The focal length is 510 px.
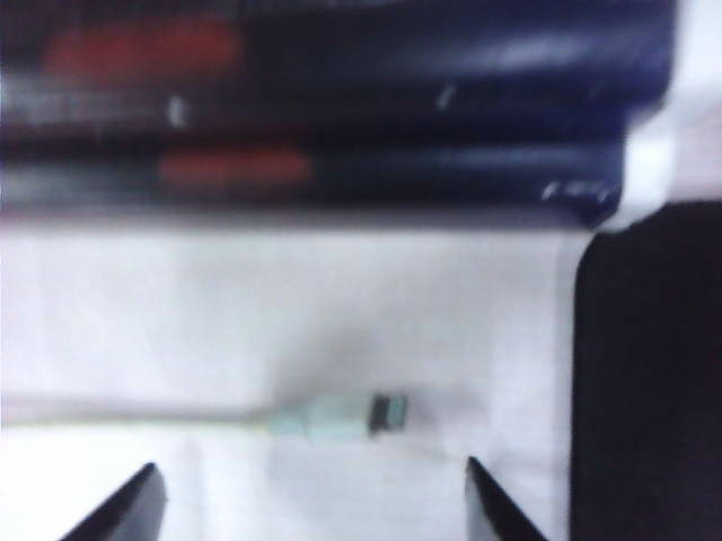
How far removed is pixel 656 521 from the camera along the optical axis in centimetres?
10.5

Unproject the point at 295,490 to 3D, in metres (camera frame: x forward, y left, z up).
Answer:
(0.120, 0.017, -0.052)

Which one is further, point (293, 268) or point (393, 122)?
point (293, 268)

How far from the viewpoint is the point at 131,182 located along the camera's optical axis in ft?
0.285

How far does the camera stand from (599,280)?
102 mm

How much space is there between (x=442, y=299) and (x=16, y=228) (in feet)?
0.335

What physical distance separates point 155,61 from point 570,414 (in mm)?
99

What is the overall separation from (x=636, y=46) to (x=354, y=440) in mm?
93

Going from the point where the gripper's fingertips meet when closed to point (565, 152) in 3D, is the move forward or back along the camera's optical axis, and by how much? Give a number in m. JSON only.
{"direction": "back", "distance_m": 0.022}

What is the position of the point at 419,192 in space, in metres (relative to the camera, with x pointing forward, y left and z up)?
(0.082, -0.008, 0.012)

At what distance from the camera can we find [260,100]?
0.065m

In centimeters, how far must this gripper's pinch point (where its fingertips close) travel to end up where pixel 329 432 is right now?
2.1

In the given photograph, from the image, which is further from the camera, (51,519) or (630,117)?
(51,519)

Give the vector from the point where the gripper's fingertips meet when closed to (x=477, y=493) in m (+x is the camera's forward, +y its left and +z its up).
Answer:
(-0.004, -0.029, -0.003)

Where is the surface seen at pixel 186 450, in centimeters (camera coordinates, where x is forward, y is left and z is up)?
(12.3, 4.3, -4.4)

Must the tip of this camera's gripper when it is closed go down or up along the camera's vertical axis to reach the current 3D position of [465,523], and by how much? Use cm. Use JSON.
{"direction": "down", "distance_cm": 1.9}

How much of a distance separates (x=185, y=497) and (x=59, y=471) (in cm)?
3.5

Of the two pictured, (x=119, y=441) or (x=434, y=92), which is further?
(x=119, y=441)

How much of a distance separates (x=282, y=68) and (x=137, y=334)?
0.278 ft

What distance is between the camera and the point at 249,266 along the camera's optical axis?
115mm

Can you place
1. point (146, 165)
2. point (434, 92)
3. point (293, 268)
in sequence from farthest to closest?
1. point (293, 268)
2. point (146, 165)
3. point (434, 92)

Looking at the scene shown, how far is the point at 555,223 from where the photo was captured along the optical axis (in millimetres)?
93

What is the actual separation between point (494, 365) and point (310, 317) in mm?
41

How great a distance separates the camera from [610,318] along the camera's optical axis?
0.102 meters

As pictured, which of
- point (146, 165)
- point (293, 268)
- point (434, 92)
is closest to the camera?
point (434, 92)

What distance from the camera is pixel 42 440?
13.0cm

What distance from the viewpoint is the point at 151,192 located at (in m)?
0.088
